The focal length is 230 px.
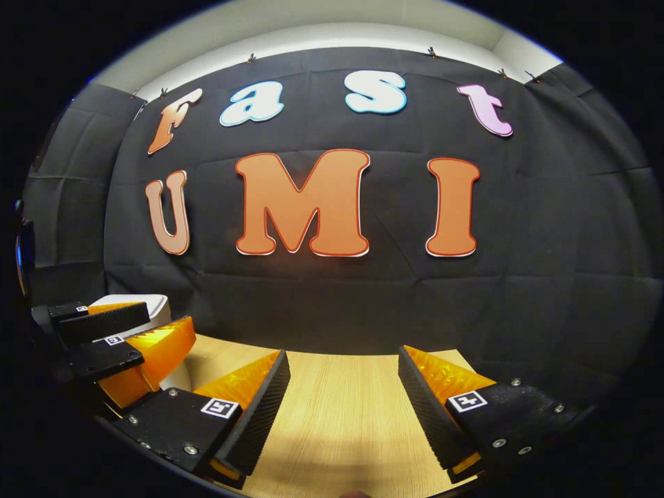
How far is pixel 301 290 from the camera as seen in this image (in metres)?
0.57

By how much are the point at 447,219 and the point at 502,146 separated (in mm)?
365

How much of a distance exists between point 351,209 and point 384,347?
1.514 feet

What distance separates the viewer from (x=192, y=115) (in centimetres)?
57.4

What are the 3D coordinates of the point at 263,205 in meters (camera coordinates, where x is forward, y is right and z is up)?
(0.547, -0.178, 0.130)

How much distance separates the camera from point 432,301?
542 mm

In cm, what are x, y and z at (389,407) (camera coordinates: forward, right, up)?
(36.3, 12.9, -39.8)

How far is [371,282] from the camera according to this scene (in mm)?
550

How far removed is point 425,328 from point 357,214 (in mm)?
410

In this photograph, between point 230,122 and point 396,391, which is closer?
point 396,391

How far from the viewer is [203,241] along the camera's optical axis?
588mm

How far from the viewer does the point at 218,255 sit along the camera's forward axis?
0.59 m

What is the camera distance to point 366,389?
0.44m

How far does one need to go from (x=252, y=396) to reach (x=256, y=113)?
77.2 centimetres

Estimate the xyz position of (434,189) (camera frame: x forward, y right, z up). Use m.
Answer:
(0.505, 0.261, 0.173)

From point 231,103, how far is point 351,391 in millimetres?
1077

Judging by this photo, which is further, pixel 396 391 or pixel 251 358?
pixel 251 358

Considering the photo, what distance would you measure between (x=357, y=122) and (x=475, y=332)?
0.79 meters

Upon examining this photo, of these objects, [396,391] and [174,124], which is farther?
[174,124]

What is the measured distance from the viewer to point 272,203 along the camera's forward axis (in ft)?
1.78

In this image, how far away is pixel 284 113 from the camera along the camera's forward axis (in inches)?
21.33
